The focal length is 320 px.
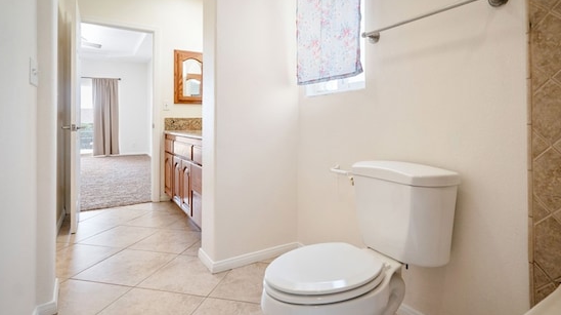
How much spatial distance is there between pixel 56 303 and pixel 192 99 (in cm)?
265

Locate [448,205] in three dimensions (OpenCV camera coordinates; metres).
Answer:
(0.60, 0.17, 1.12)

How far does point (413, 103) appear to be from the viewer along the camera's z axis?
134 centimetres

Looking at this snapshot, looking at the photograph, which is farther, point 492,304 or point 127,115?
point 127,115

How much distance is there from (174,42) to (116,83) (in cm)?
526

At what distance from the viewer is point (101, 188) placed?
4.35m

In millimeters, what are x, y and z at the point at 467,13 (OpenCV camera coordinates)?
(673, -516, 1128)

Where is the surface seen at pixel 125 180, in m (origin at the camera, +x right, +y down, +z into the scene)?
(-2.25, 0.33, 4.86)

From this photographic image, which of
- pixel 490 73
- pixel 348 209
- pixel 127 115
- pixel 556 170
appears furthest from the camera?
pixel 127 115

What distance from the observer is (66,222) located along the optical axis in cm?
301

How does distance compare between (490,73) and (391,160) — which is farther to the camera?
(391,160)

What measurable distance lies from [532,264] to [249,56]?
1.66 meters

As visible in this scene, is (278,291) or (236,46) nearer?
(278,291)

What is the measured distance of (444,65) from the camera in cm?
121

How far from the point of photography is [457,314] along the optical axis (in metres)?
1.20

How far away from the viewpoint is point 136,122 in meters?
8.47

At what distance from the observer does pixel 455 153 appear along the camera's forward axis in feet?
3.91

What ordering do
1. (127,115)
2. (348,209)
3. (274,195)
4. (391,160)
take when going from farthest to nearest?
(127,115), (274,195), (348,209), (391,160)

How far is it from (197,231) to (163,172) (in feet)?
4.12

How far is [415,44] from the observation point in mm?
1327

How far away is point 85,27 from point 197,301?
4.94 meters

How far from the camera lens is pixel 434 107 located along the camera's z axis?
126 cm

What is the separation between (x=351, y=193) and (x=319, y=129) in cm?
44
